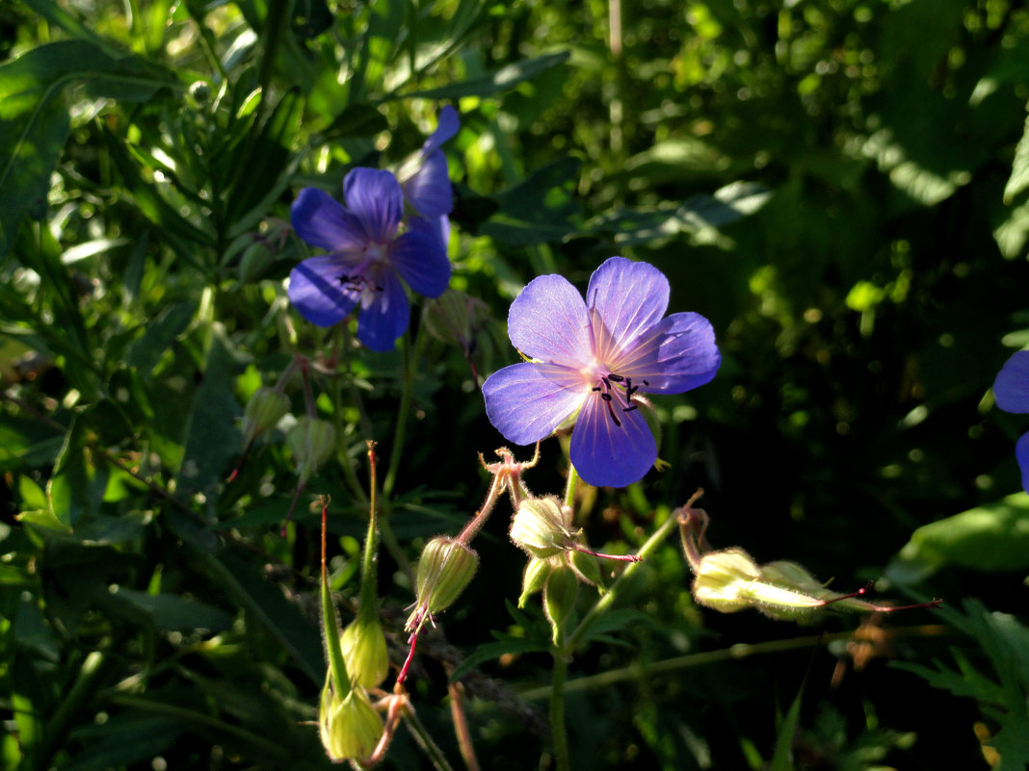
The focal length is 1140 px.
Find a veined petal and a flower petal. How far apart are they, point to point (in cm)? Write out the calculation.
Veined petal: at (624, 302), depth ≈ 17.4 cm
Flower petal: at (529, 401), depth ≈ 17.4 cm
Difference across the image ≈ 2.1 cm
Depth difference = 17.4 - 17.4 = 0.0 cm
Straight-line distance = √(difference across the image² + depth difference²) = √(2.1² + 0.0²) = 2.1 cm
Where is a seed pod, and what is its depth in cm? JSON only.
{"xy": [441, 576], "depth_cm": 17.1}
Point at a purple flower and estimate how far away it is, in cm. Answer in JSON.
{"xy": [598, 366], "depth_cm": 18.0}
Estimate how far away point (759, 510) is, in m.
0.299
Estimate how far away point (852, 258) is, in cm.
30.0
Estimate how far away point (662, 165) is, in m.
0.313
